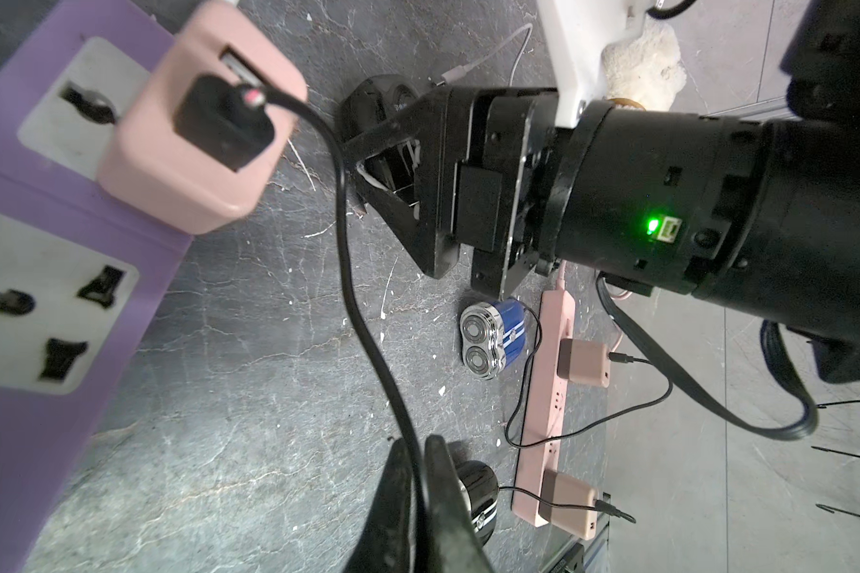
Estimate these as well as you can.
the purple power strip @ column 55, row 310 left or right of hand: left
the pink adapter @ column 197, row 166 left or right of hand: left
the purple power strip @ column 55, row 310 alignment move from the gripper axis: left by 90 millimeters, up by 45 millimeters
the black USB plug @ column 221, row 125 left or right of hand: left
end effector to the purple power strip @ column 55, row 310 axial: 6 millimeters
